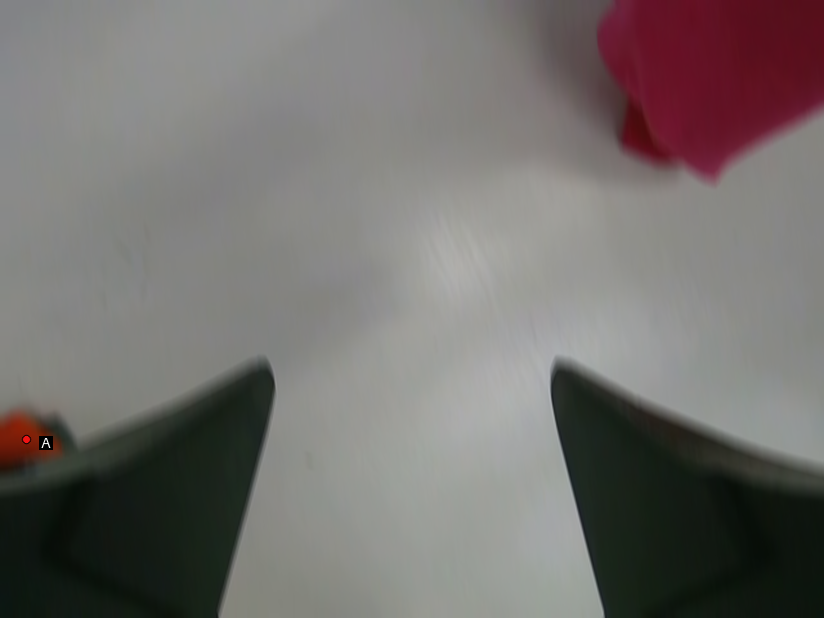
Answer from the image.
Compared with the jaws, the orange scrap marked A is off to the left.
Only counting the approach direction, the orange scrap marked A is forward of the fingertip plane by 7.2 cm.
